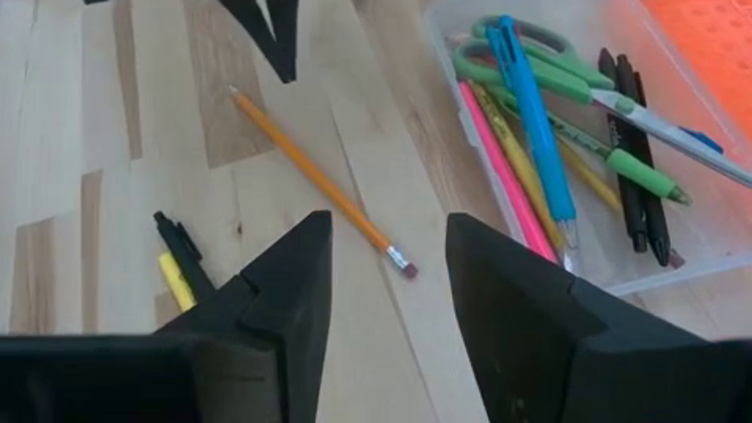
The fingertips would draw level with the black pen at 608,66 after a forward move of 9.2 inches.
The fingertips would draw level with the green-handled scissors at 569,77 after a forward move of 8.2 inches.
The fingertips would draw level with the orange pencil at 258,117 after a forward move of 9.6 inches.
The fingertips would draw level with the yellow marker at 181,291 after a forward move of 5.7 inches.
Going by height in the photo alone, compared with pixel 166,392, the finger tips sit higher.
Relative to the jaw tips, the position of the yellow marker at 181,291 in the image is lower.
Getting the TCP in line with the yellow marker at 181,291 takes 4.0 inches to the left and 4.8 inches down.
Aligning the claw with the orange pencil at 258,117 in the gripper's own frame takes 2.7 inches to the left and 2.0 inches down.
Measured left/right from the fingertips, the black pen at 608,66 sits 6.4 inches to the right.
